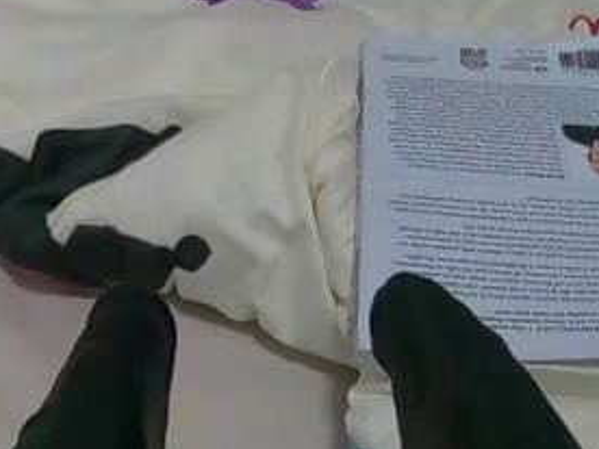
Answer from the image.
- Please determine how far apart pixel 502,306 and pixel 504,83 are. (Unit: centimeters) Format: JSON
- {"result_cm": 13.9}
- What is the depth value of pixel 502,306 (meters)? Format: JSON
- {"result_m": 0.357}
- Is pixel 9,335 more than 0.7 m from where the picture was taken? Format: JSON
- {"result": false}
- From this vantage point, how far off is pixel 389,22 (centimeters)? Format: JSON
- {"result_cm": 53.5}
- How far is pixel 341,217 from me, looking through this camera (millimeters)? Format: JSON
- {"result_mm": 397}
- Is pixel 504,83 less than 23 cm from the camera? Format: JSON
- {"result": false}
